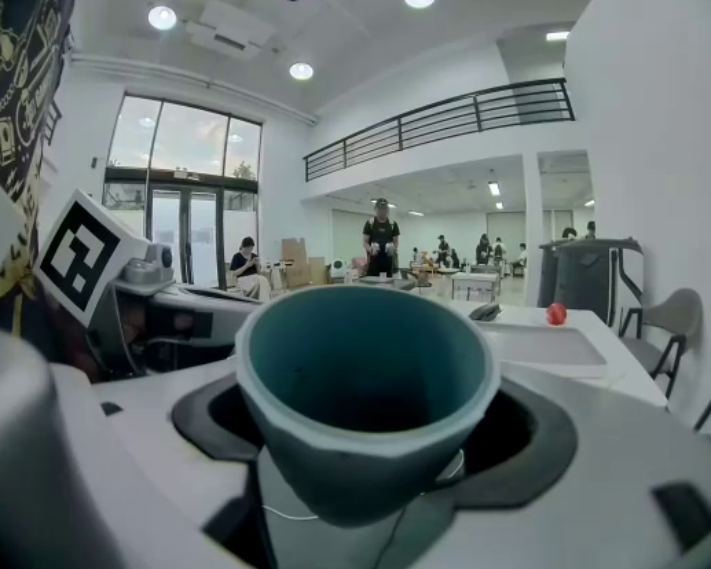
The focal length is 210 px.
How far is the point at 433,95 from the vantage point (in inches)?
109.78

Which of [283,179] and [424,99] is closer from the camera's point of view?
[424,99]

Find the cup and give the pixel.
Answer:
(365, 384)

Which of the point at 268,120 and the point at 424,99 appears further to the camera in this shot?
the point at 268,120

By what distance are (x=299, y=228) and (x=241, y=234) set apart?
1.57 meters

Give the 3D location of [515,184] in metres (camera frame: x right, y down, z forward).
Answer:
(3.681, -2.198, 3.681)

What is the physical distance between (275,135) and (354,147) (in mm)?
2302

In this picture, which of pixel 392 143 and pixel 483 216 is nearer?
pixel 392 143

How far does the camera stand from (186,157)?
335.0 cm

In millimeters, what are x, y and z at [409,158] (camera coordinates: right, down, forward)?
(986, -2298, 3313)

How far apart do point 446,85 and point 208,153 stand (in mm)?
5304

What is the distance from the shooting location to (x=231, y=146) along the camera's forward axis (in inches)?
157.91

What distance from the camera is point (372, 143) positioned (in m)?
3.76

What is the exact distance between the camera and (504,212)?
5075mm

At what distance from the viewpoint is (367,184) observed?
4254 millimetres

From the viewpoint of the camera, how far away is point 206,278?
4271 mm

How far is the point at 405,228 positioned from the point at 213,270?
19.231 ft

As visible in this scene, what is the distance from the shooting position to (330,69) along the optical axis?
3274 mm
